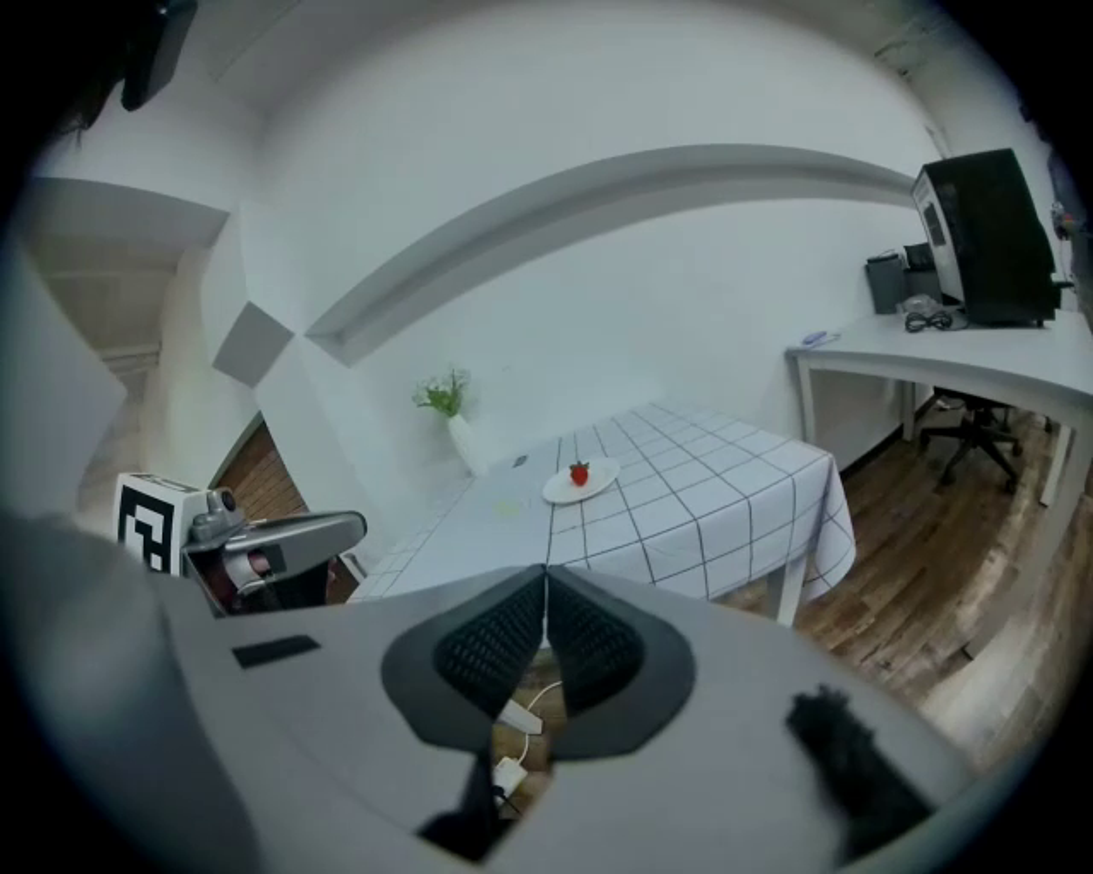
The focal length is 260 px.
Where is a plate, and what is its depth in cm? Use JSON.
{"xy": [559, 490], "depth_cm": 47.3}
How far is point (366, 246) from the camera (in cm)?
57.1
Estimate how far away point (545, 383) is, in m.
0.814
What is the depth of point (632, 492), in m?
0.372
